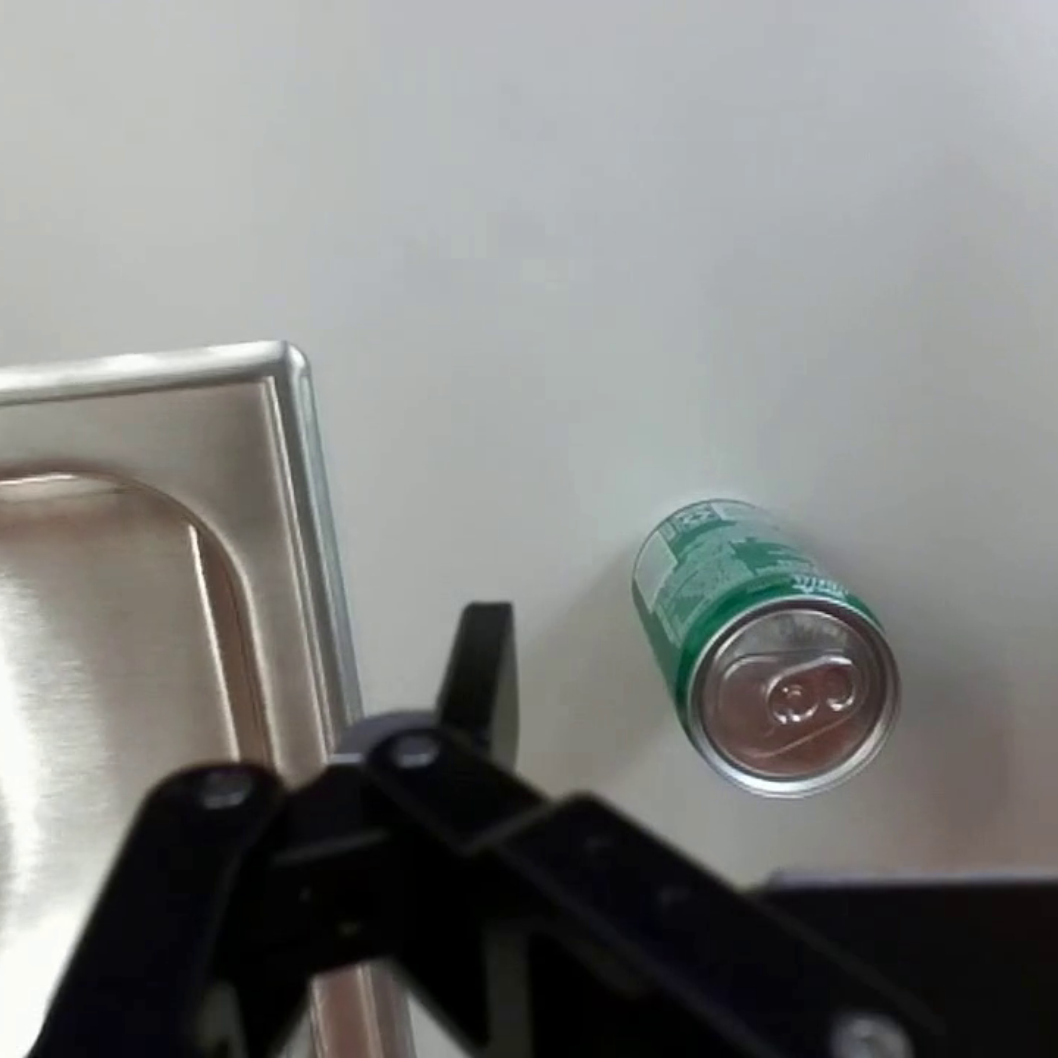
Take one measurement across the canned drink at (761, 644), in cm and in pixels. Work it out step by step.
Actual size ≈ 5.3 cm
Endpoints: (667, 682), (864, 604)
Size in the image = √((864 − 667)² + (682 − 604)²) = 212 px
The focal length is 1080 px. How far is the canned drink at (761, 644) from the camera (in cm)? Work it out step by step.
Distance from the camera = focal length × actual size ÷ size in the image = 1080 × 5.3 ÷ 212 = 27.0 cm
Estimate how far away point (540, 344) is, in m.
0.34
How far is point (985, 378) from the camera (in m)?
0.36
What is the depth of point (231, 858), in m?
0.10
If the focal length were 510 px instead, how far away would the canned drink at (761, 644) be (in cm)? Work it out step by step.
Distance from the camera = focal length × actual size ÷ size in the image = 510 × 5.3 ÷ 212 = 12.8 cm
